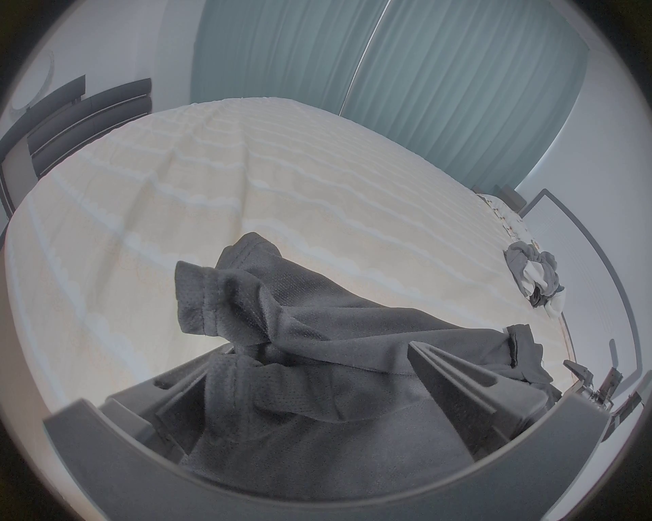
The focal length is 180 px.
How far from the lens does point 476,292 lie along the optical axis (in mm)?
231

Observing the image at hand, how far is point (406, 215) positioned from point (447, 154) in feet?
4.688

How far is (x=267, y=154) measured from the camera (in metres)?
0.269

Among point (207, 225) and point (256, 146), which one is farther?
point (256, 146)

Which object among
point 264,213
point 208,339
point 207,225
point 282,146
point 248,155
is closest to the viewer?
point 208,339

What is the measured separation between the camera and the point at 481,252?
344 millimetres

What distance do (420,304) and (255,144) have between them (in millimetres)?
371

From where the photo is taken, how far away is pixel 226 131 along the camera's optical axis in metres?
0.280

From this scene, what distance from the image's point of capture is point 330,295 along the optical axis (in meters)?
0.135

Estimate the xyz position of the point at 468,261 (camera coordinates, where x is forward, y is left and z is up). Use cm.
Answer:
(28.6, -28.0, -0.1)

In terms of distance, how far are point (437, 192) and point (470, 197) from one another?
0.519 metres

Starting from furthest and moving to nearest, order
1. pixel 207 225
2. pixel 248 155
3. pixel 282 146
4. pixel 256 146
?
1. pixel 282 146
2. pixel 256 146
3. pixel 248 155
4. pixel 207 225

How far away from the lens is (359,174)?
33.3cm

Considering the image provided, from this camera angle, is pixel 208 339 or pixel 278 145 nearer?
pixel 208 339

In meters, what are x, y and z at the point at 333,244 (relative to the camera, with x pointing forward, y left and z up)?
(0.187, -0.009, 0.017)

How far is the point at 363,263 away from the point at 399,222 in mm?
131

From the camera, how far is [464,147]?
1.032m

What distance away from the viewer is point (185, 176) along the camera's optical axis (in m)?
0.174

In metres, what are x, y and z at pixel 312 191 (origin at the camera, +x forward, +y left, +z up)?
(0.239, 0.018, 0.099)

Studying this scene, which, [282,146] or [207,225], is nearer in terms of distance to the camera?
[207,225]

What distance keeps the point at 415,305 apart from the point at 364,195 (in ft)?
0.643

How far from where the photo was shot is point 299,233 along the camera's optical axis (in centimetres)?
18.0

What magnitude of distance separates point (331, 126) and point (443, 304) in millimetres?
728
